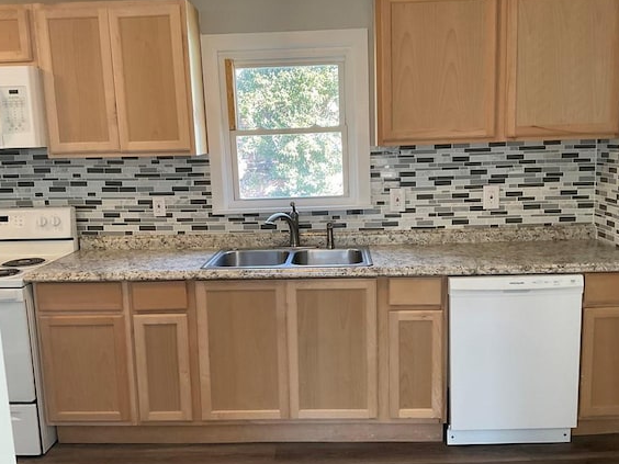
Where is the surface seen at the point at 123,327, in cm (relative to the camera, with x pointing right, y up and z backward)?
(-84, -43, -266)

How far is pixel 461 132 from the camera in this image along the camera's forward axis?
8.95 ft

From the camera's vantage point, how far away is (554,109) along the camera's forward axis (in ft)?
8.77

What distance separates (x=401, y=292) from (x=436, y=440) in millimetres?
753

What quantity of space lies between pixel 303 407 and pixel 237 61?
1.74m

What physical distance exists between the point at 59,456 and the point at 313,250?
153 centimetres

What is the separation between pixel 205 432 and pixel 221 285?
0.75 meters

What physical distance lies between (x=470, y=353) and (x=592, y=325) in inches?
21.9

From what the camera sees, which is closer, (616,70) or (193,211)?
(616,70)

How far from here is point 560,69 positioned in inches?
104

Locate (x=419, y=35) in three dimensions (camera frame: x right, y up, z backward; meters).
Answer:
(0.51, 0.90, -2.66)

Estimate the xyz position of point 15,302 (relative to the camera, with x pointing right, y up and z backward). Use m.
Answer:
(-1.29, -0.31, -2.59)

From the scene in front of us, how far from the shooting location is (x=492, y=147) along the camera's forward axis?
300 centimetres

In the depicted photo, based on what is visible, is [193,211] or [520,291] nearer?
[520,291]

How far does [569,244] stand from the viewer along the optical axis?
2.94 meters

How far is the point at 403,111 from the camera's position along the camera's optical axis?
2724 millimetres

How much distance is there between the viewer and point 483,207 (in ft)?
10.0

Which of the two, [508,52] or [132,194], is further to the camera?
[132,194]

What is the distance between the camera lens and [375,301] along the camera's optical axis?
2.58 meters

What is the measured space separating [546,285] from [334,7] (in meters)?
1.68

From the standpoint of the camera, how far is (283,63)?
300 centimetres
